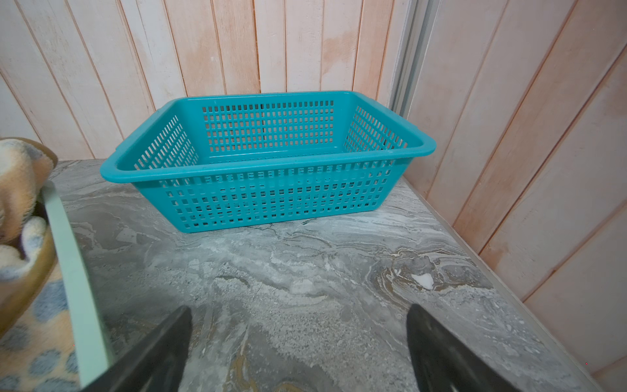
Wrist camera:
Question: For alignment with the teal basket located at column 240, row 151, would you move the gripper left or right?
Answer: The teal basket located at column 240, row 151 lies to the gripper's left.

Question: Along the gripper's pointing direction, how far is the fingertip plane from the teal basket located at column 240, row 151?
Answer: The along-axis distance from the fingertips to the teal basket located at column 240, row 151 works out to 36.8 cm.

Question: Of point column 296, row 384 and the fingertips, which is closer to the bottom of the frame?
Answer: Point column 296, row 384 is nearer the bottom of the frame than the fingertips.

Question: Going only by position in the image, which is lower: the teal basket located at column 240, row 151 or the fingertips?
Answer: In the image, the fingertips appear lower than the teal basket located at column 240, row 151.

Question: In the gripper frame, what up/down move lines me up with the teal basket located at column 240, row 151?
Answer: For the arm to point straight at the teal basket located at column 240, row 151, its up/down shift in the end effector's frame is 4.3 cm down.

